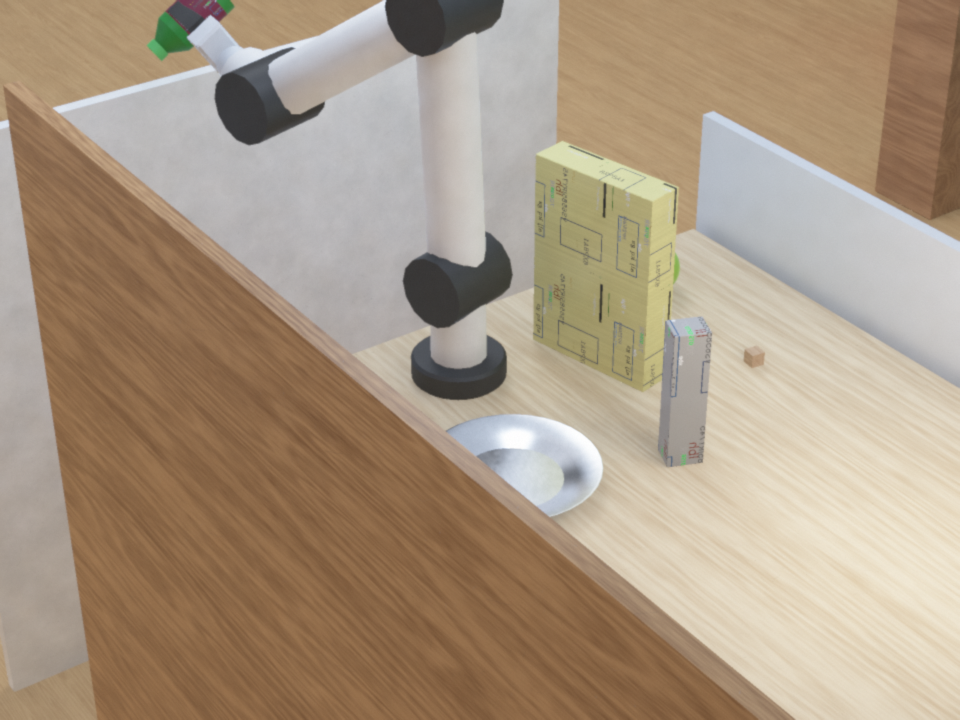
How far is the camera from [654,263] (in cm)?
245.6

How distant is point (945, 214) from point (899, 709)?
2485 millimetres

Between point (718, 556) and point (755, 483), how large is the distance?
0.513ft

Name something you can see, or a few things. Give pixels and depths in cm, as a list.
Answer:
- box (684, 391): 235.3 cm
- bottle (177, 32): 262.9 cm

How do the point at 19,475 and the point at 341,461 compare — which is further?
the point at 19,475

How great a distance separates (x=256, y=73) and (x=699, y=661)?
1306mm

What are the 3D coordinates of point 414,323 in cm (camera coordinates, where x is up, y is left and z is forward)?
(6.0, 10.8, 318.4)

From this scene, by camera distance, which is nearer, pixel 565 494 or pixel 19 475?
pixel 565 494

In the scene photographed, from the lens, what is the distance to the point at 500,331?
268.4 centimetres

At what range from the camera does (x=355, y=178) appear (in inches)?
117.06

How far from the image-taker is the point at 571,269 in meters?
2.55

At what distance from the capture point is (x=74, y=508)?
2450 mm

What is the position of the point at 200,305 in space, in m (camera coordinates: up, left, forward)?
(0.053, 0.273, 1.884)

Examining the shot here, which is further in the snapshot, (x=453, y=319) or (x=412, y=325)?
(x=412, y=325)

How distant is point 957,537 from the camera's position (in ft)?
7.51

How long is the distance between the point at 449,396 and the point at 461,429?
95 millimetres

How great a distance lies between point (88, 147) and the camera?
202.8 centimetres

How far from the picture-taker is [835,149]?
462.6cm
